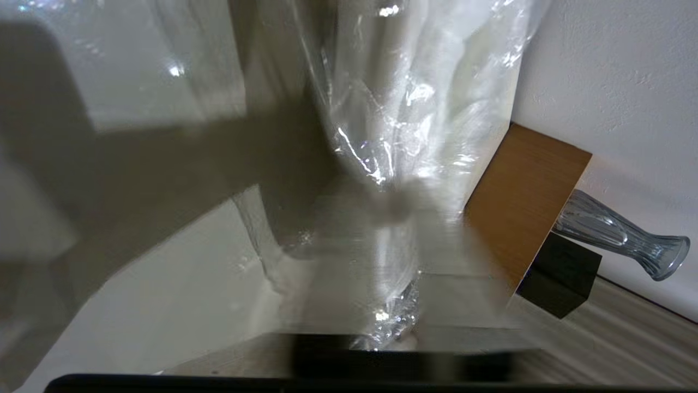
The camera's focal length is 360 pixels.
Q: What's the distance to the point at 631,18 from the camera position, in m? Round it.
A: 0.32 m.
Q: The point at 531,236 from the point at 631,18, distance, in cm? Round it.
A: 40 cm.
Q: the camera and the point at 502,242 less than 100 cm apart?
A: Yes.
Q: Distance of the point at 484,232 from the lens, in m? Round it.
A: 0.67 m.
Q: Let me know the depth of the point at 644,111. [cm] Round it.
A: 44 cm.
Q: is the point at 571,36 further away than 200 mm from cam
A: Yes.
